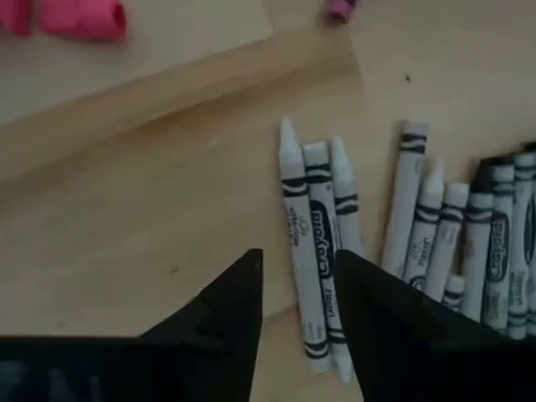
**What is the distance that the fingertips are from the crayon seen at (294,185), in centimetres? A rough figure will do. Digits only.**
3

